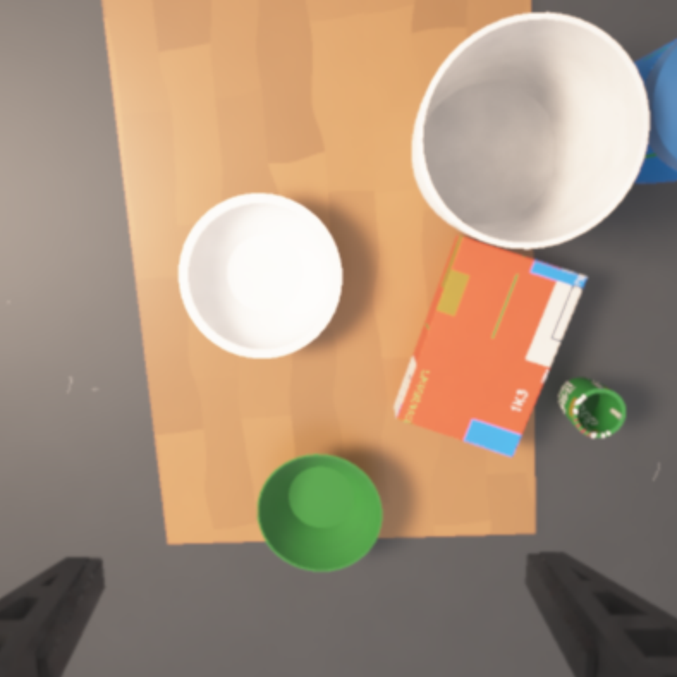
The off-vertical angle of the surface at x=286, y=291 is 89 degrees.
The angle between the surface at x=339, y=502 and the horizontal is 0 degrees.
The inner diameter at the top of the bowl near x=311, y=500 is 7.8 centimeters.
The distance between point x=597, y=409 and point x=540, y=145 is 16.9 centimeters.
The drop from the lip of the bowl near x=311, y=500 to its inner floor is 2.6 centimeters.
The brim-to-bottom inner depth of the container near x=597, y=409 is 3.4 centimeters.
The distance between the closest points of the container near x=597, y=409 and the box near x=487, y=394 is 2.1 centimeters.
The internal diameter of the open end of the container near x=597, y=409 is 2.6 centimeters.
